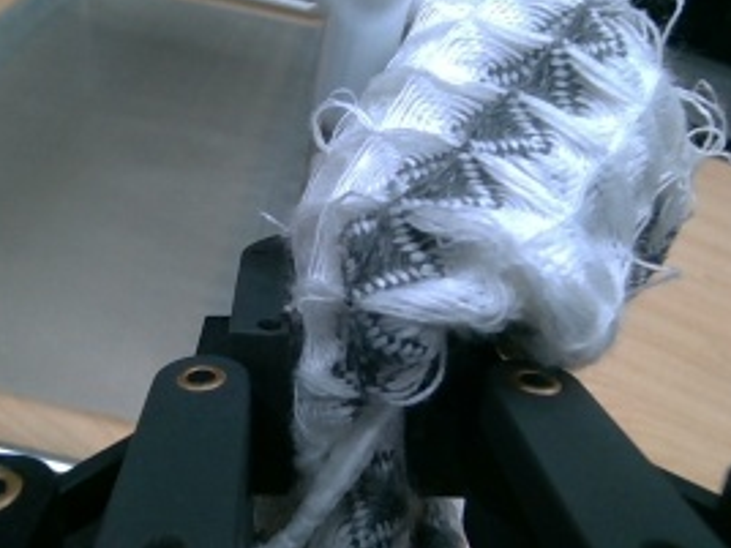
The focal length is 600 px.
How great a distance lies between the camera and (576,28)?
0.299ft

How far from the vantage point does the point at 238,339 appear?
79 mm

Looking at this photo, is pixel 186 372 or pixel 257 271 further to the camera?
pixel 257 271

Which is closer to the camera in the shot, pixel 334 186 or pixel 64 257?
pixel 334 186

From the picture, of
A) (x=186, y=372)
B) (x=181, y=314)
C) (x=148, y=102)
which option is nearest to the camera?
(x=186, y=372)

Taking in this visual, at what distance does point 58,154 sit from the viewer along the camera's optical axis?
1.070ft

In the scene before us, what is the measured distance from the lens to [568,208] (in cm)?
8.1

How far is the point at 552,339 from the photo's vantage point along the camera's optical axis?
0.082 meters

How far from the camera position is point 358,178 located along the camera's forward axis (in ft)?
0.255

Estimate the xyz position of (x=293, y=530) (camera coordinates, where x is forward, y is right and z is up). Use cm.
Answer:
(8.1, -1.0, -3.5)

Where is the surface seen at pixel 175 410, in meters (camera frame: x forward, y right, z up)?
(0.065, -0.022, -0.016)

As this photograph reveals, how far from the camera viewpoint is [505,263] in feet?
0.249

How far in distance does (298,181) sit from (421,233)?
0.294m

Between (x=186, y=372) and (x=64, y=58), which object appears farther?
(x=64, y=58)

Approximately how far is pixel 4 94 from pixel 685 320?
0.433 m

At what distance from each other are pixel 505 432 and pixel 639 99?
51 millimetres

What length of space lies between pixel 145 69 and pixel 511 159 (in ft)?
1.328

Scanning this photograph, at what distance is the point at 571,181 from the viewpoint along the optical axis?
82mm

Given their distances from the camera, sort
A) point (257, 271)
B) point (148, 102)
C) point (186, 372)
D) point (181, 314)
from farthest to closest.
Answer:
point (148, 102)
point (181, 314)
point (257, 271)
point (186, 372)

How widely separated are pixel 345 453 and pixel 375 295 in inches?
0.89

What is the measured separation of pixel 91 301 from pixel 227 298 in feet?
0.207

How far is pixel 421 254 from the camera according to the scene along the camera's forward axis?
0.076 meters

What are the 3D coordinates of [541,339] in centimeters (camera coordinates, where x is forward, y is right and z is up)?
(8.2, 2.3, -0.9)
